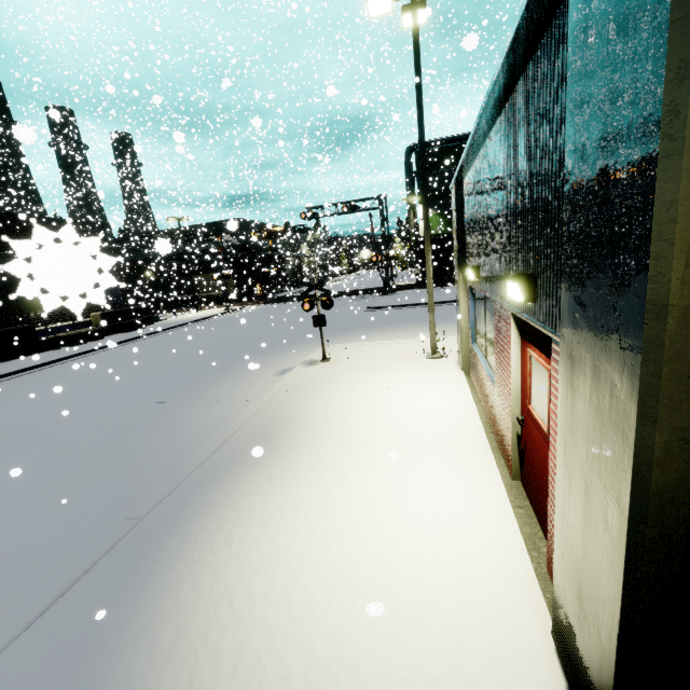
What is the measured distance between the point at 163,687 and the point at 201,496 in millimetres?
2605

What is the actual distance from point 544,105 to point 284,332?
1841 cm

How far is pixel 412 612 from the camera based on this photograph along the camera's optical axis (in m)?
3.20

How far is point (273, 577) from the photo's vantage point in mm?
3736

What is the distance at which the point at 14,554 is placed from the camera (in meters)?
4.91

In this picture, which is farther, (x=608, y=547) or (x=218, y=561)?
(x=218, y=561)

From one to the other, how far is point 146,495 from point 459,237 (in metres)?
8.69

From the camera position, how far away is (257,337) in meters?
19.8

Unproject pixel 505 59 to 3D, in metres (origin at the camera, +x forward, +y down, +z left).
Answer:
(3.14, -2.59, -1.46)

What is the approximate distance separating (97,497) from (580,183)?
7.87 metres

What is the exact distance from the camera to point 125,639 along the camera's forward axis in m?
3.25

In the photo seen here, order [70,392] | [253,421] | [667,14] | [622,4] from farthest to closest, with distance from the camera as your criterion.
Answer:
[70,392]
[253,421]
[622,4]
[667,14]

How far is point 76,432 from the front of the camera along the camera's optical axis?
905 cm

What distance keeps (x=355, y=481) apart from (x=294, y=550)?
56.5 inches

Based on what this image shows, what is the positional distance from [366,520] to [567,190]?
4.09 metres

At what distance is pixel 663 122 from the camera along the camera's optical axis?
48.7 inches

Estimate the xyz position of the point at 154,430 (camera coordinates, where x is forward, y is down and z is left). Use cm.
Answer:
(861, 214, 475)

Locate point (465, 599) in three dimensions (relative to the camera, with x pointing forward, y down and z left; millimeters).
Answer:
(3258, 2408, -1135)

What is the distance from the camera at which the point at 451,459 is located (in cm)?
550

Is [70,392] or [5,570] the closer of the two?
[5,570]

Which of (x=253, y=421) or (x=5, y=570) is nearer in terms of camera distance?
(x=5, y=570)

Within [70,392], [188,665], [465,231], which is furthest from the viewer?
[70,392]

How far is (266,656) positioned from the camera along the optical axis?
298cm
